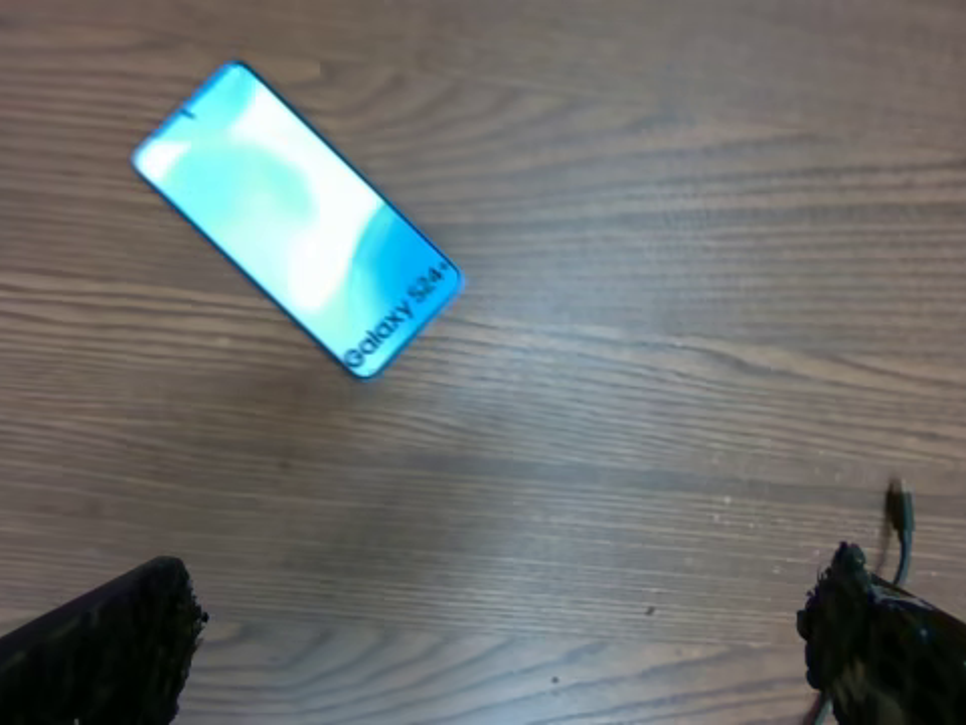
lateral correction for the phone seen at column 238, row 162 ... left
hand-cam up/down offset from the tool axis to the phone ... up: 2.1 centimetres
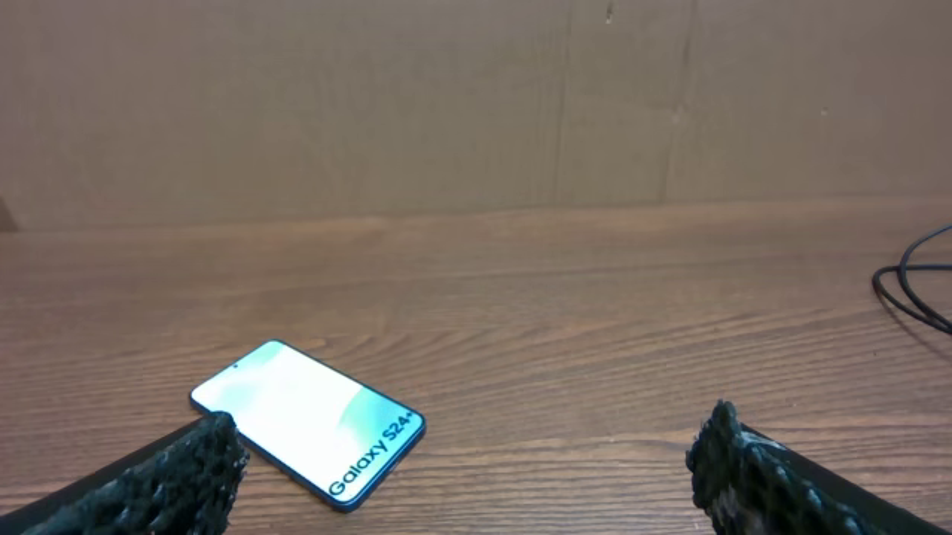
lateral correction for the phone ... left
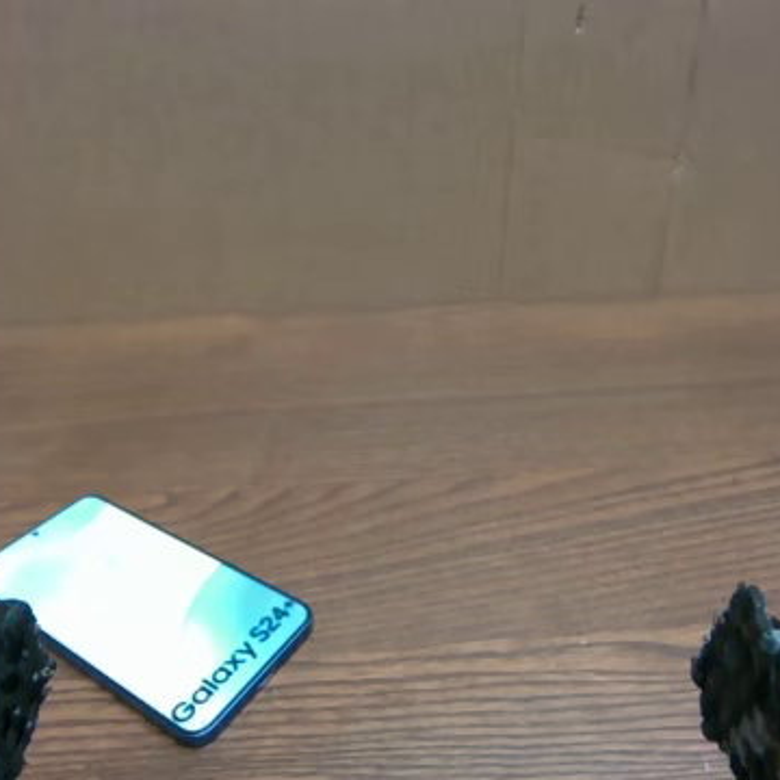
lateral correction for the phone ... left
